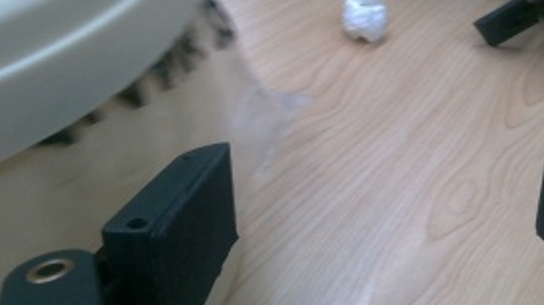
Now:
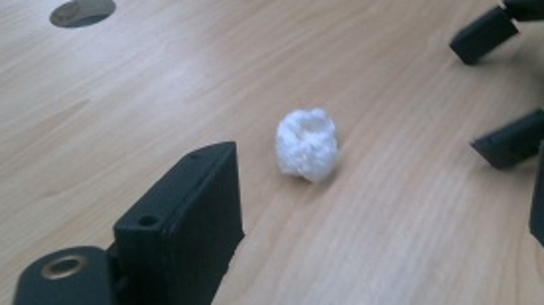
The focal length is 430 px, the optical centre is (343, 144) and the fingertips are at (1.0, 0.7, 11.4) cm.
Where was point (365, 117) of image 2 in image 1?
[405, 10]
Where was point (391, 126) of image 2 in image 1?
[424, 18]
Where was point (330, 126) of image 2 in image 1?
[383, 5]
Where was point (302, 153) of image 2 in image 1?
[364, 16]
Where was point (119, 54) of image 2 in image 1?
out of view
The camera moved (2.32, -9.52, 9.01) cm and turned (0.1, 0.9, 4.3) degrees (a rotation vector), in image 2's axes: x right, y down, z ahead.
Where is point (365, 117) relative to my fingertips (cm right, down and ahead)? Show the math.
Match in image 1: (405, 10)
Lens distortion: small
Without the rotation = (405, 10) rotated by (-0.1, -0.9, -4.3) degrees = (388, 7)
Shift in y = 7 − 117 = -110 px
Pixels from centre = 7 − 144 = -137 px
Depth = (focal length × move down − pixels from centre × move ahead) ÷ shift = (430 × (-9.52) − (-137) × 9.01) ÷ (-110) = (-4093.6 − (-1234.37)) ÷ (-110) = -2859.23 ÷ (-110) = 26.0 cm
Right of the camera = (x − centre x) × depth ÷ focal length = (365 − 343) × 26.0 ÷ 430 = 1.3 cm
Down from the camera = (y − centre y) × depth ÷ focal length = (117 − 144) × 26.0 ÷ 430 = -1.6 cm
From the fingertips = (right, down, depth) − fingertips = (1.3, -1.6, 26.0) − (1.0, 0.7, 11.4) = (0.3, -2.3, 14.6) cm
Is that point where the fingertips would close? no
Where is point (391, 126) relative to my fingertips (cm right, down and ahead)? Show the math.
Match in image 1: (424, 18)
Lens distortion: small
Without the rotation = (424, 18) rotated by (-0.1, -0.9, -4.3) degrees = (407, 14)
Shift in y = 14 − 126 = -112 px
Pixels from centre = 14 − 144 = -130 px
Depth = (focal length × move down − pixels from centre × move ahead) ÷ shift = (430 × (-9.52) − (-130) × 9.01) ÷ (-112) = (-4093.6 − (-1171.3)) ÷ (-112) = -2922.3 ÷ (-112) = 26.1 cm
Right of the camera = (x − centre x) × depth ÷ focal length = (391 − 343) × 26.1 ÷ 430 = 2.9 cm
Down from the camera = (y − centre y) × depth ÷ focal length = (126 − 144) × 26.1 ÷ 430 = -1.1 cm
From the fingertips = (right, down, depth) − fingertips = (2.9, -1.1, 26.1) − (1.0, 0.7, 11.4) = (1.9, -1.8, 14.7) cm
Is that point where the fingertips would close? no
